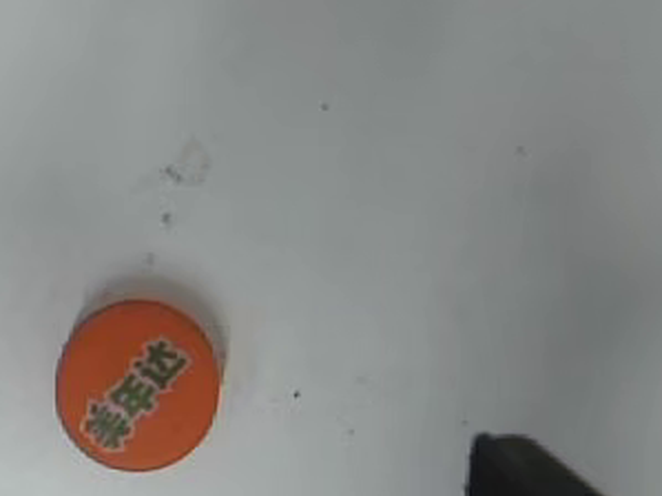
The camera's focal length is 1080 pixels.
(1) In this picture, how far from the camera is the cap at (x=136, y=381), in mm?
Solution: 175 millimetres.
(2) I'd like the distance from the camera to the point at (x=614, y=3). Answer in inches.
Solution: 7 inches.
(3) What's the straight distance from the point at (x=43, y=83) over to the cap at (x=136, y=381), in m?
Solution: 0.05 metres.
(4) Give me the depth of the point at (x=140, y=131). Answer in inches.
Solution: 7 inches.
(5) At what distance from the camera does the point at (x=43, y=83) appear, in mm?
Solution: 179 millimetres.
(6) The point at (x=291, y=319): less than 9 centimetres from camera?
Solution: No.
